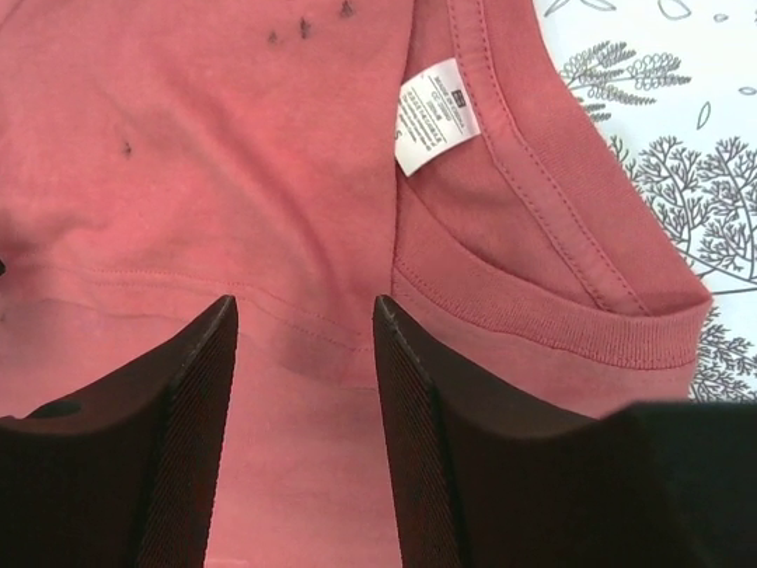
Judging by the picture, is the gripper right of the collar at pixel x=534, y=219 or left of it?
left
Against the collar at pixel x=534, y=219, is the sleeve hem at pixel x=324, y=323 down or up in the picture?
down
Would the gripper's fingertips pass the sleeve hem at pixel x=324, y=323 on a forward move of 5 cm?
Yes.
